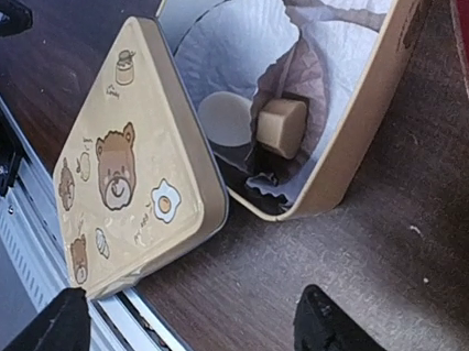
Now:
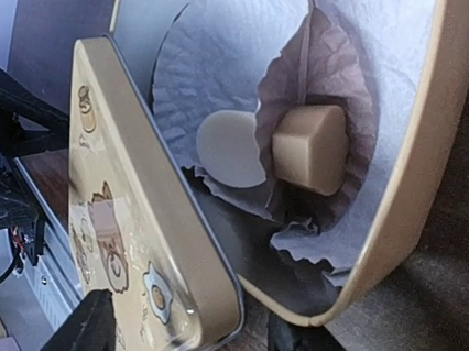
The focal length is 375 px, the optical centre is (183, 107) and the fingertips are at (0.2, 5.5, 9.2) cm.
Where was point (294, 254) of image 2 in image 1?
[262, 190]
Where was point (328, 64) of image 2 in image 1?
[302, 75]
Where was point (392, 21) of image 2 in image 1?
[349, 56]
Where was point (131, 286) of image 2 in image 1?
[134, 202]
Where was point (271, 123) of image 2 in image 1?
[259, 105]
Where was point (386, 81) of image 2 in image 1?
[337, 93]
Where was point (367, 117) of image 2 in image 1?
[321, 113]
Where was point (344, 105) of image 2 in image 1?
[307, 102]
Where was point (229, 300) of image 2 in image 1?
[220, 204]
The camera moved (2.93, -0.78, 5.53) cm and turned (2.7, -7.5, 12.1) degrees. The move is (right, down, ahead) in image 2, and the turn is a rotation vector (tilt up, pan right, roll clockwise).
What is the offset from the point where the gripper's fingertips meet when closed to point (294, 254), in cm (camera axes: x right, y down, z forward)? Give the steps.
In image 1: (262, 190)
Lens distortion: too large to triangulate
Depth ~ 9.7 cm
Right of the camera ~ 3.1 cm
Down from the camera ~ 4.1 cm
Offset = (right, down, depth) - fingertips = (3.1, 4.1, 9.7) - (0.2, 5.5, 9.2) = (2.9, -1.4, 0.5) cm
Would the fingertips close on that exact spot? maybe
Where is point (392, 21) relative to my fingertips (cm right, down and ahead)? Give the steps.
In image 1: (349, 56)
Lens distortion: too large to triangulate
Depth ~ 9.6 cm
Right of the camera ~ 6.1 cm
Down from the camera ~ -2.5 cm
Offset = (right, down, depth) - fingertips = (6.1, -2.5, 9.6) - (0.2, 5.5, 9.2) = (5.9, -8.0, 0.4) cm
Would the fingertips close on that exact spot? no
